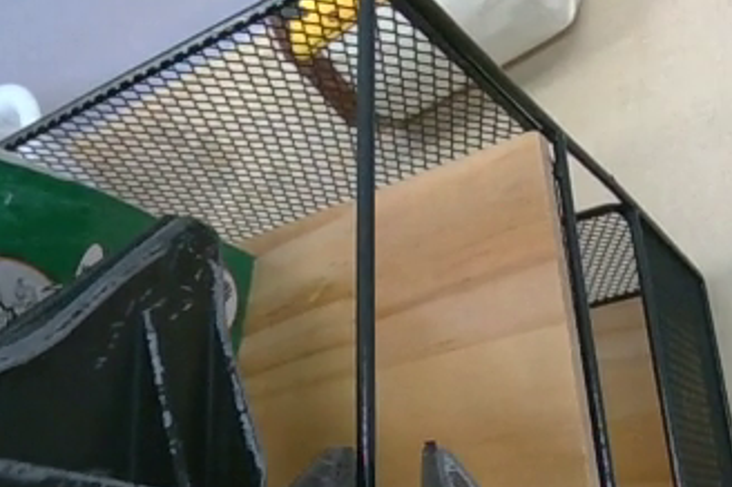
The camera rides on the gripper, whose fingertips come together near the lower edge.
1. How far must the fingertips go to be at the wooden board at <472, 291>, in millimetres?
95
